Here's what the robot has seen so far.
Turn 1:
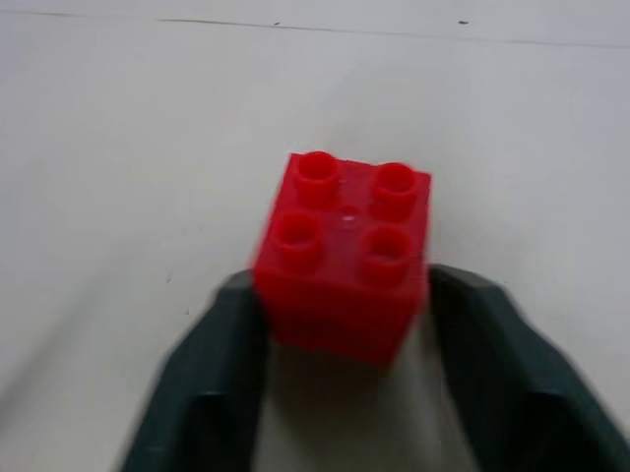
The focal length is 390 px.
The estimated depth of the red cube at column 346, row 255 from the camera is 3.0 inches.
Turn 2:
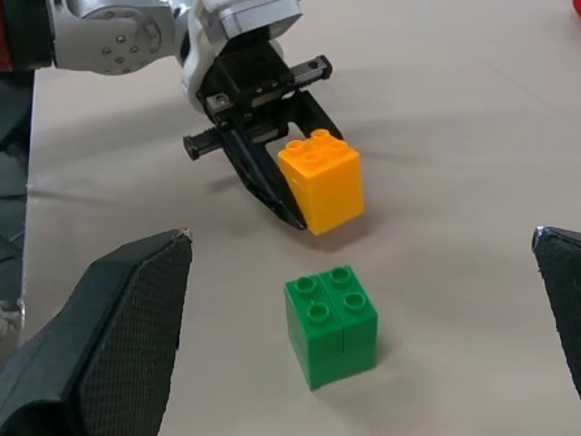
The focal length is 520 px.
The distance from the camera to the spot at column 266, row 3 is 9.5 inches.
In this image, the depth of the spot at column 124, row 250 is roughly 3.4 inches.
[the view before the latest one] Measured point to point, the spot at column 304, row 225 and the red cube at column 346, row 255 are 0.4 inches apart.
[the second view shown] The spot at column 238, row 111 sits 11.7 inches from the camera.
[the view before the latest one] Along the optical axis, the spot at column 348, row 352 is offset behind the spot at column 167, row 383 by 1.0 inches.
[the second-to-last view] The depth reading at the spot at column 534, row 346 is 2.6 inches.
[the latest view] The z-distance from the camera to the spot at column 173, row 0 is 11.8 inches.
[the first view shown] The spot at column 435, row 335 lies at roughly 3.6 inches from the camera.
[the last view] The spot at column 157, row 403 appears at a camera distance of 3.3 inches.
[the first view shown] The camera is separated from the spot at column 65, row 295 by 4.1 inches.
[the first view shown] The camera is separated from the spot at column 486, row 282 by 3.2 inches.
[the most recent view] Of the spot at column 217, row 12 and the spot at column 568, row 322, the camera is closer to the spot at column 568, row 322.
